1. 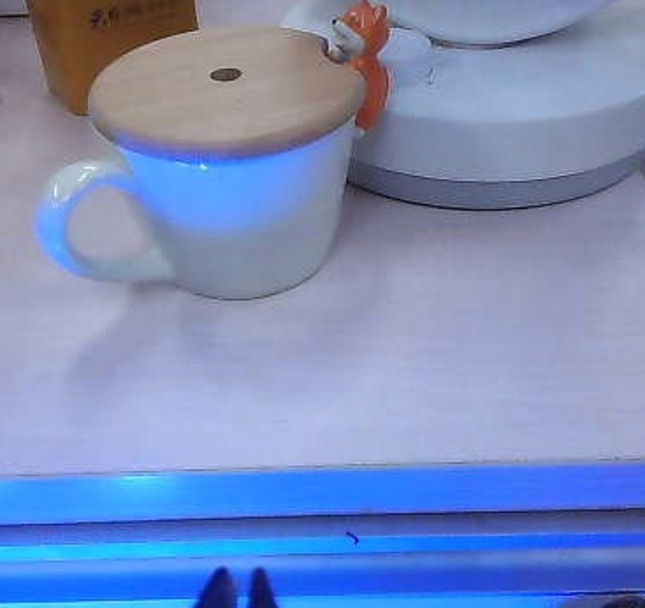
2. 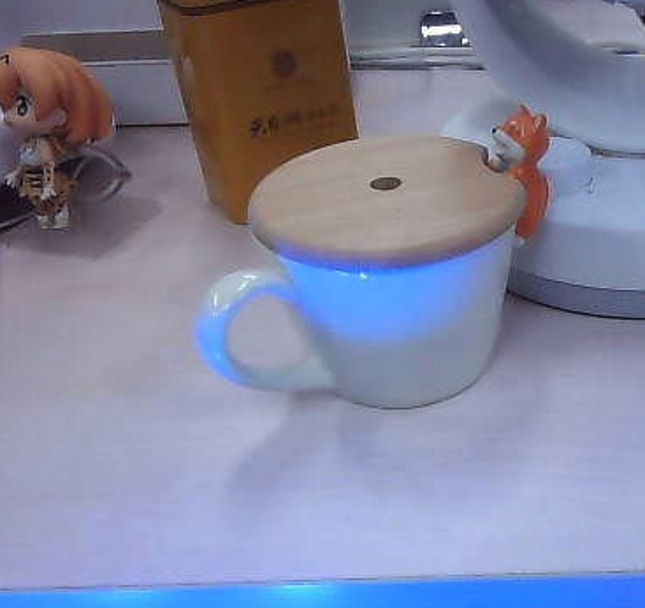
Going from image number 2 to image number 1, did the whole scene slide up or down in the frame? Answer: Up.
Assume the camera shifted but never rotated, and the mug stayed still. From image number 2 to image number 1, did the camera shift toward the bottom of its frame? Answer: Yes.
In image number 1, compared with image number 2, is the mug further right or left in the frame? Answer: Left.
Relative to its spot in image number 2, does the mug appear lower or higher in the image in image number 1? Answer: Higher.
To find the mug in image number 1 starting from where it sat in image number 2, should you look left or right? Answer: Left.
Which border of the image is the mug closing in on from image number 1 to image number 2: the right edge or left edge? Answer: Right edge.
